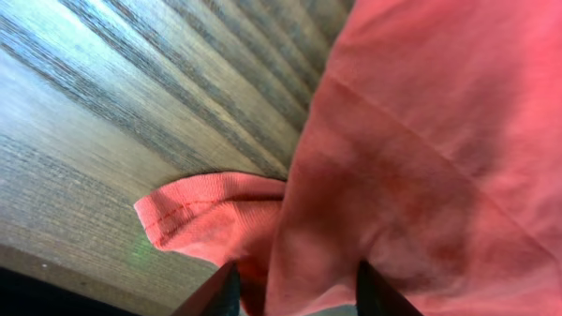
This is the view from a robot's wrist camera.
The side of the gripper that the red cloth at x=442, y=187 is on is the right.
From the wrist cam's viewpoint, getting the tool on the red cloth means going up.
